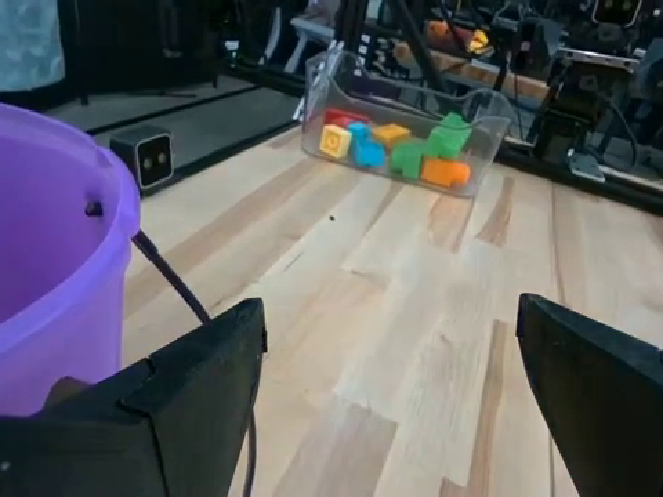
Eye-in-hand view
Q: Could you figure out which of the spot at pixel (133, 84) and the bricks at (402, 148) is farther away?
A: The spot at pixel (133, 84).
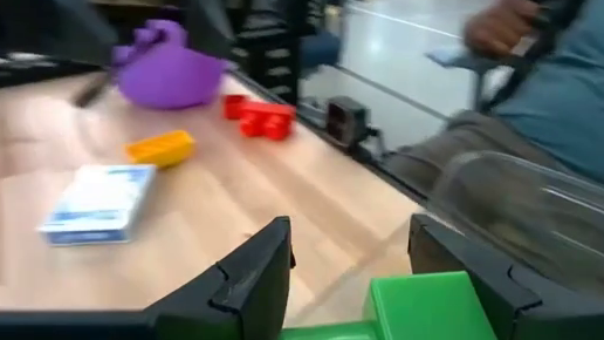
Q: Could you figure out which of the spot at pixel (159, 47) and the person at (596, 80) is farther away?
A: The person at (596, 80).
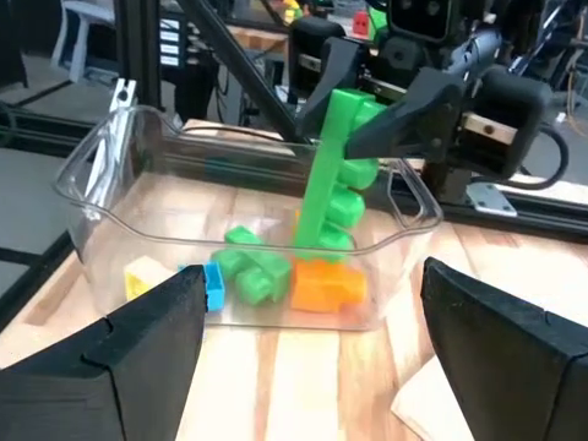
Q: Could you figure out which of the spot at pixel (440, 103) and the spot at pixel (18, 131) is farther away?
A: The spot at pixel (18, 131).
